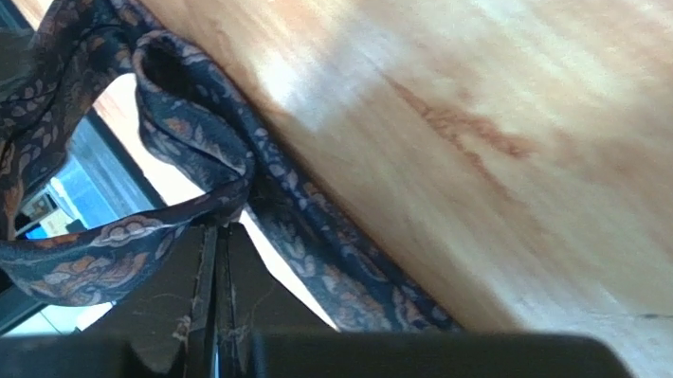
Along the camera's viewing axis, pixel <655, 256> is 7.8 centimetres out.
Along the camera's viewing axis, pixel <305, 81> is 11.7 centimetres out.
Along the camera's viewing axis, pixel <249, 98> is 14.2 centimetres out.
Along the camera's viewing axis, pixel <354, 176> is 12.4 centimetres out.
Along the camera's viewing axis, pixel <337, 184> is 13.2 centimetres out.
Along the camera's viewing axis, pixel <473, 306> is 11.8 centimetres out.
